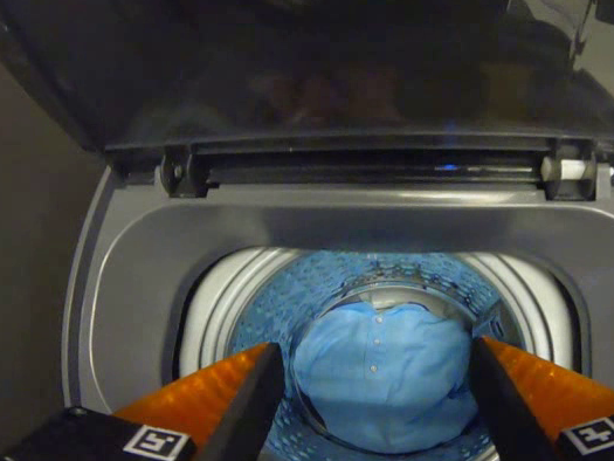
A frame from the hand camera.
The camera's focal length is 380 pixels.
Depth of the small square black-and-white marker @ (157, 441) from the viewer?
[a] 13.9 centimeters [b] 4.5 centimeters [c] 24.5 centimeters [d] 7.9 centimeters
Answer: d
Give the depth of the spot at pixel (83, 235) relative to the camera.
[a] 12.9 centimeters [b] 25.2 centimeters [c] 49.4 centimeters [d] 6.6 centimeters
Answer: b
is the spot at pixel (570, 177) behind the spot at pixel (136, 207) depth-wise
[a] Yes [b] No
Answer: b
